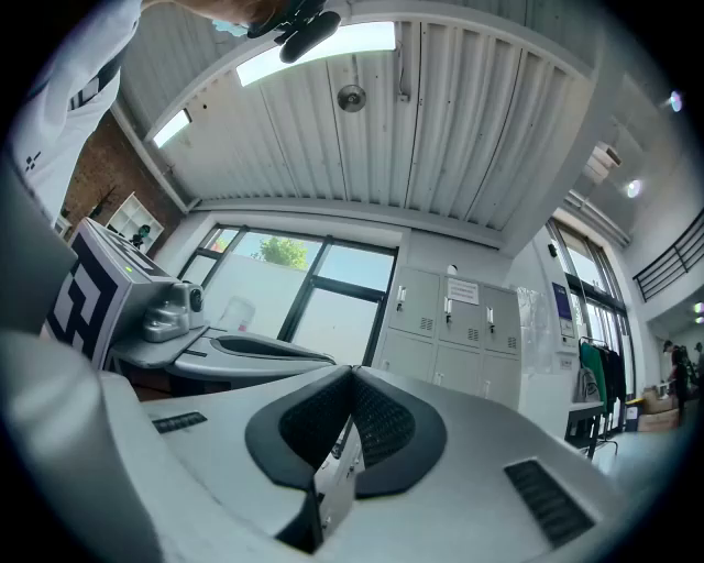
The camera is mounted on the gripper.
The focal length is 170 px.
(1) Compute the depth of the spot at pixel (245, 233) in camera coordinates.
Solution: 2.63 m
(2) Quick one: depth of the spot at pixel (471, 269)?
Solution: 1.51 m
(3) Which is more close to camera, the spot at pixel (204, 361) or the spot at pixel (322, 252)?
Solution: The spot at pixel (204, 361)
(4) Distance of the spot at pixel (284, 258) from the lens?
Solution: 2.22 m
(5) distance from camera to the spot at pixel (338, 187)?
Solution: 1.87 m
